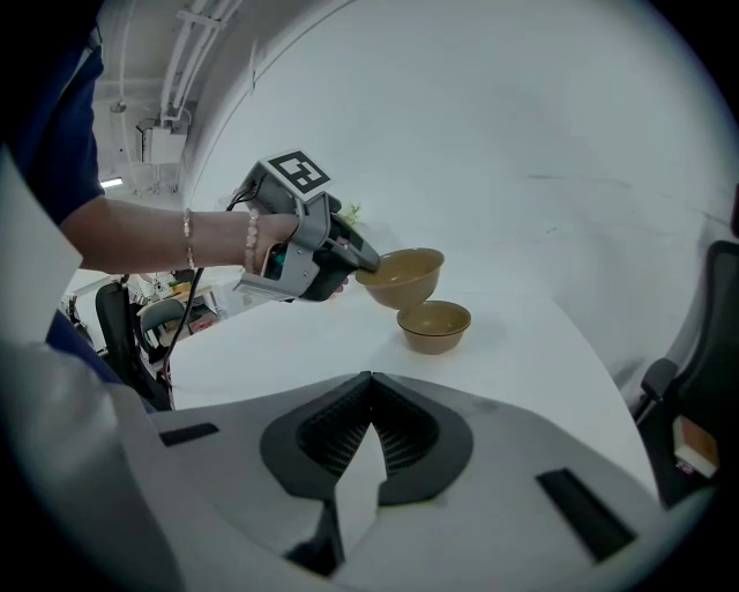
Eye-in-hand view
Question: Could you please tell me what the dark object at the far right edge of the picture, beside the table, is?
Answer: It is a black office chair.

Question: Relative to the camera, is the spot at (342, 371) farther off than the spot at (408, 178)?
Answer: No.

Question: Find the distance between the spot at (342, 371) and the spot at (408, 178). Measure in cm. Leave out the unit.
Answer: 50.6

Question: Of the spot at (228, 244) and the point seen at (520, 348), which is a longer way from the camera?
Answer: point seen at (520, 348)

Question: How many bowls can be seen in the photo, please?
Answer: Two bowls.

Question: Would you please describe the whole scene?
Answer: A person in a dark blue top and beaded bracelets is using a grey and black hand-held gripper to hold a brownish-yellow bowl above a similar one on a white table. The jaws of another gripper are visible in the foreground. There is a plain white wall behind the table, with dark chairs on either side.

